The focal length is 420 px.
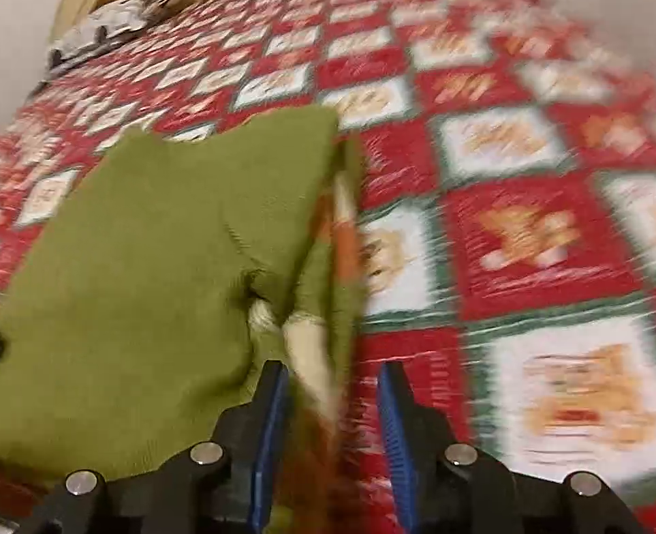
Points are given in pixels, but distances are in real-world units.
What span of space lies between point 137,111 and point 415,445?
57.0 centimetres

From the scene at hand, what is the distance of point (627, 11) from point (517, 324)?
171.3 cm

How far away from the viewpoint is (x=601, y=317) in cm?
15.3

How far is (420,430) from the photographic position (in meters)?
0.09

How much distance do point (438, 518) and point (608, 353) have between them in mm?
122

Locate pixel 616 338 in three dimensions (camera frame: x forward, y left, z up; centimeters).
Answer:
(14.3, -12.0, -3.0)

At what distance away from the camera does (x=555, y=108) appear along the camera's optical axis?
27.7 centimetres

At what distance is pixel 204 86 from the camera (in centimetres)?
49.2

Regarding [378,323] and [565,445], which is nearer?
[565,445]

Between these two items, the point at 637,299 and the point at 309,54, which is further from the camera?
the point at 309,54

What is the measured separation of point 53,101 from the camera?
0.87 metres

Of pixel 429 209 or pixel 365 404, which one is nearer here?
pixel 365 404

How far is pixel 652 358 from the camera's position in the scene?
13.2 cm

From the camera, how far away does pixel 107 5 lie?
3.891ft

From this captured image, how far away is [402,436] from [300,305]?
0.300 feet

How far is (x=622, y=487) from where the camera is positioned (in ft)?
0.34

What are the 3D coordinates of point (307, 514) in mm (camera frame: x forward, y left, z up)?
(120, 7, -80)
